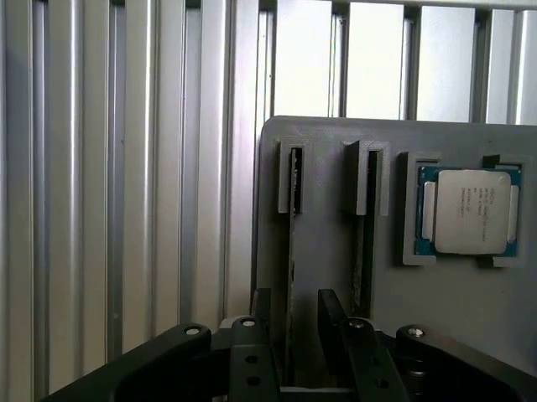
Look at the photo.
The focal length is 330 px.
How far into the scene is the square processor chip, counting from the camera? 16.3cm
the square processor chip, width 5.1cm
